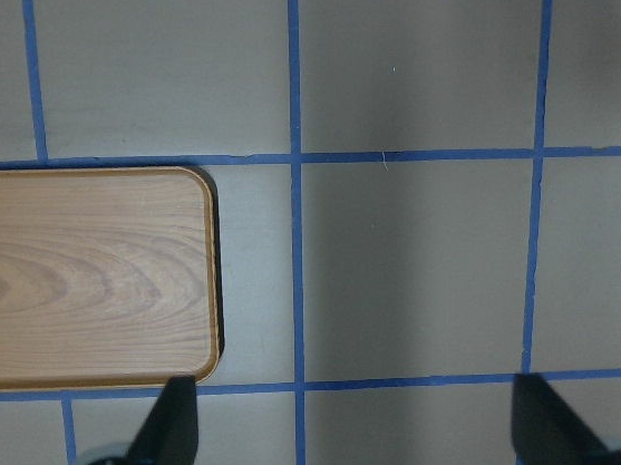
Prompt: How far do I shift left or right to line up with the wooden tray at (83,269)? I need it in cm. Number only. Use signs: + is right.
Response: -23.9

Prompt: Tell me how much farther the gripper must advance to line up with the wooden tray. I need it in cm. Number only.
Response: 35.0

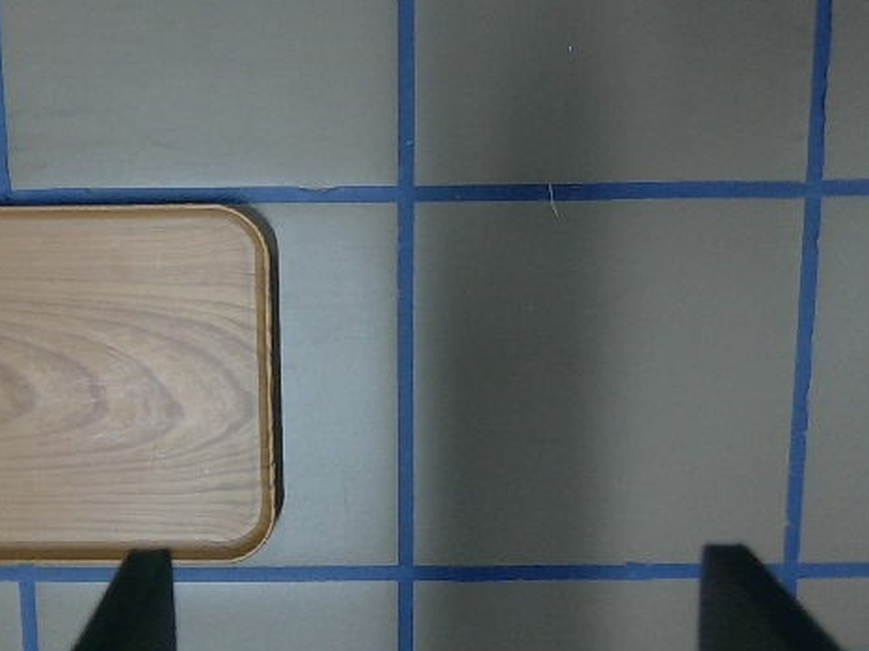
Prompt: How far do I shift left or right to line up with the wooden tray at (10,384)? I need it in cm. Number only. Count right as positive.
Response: -23.2

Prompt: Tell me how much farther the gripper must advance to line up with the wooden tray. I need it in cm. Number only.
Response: 37.0

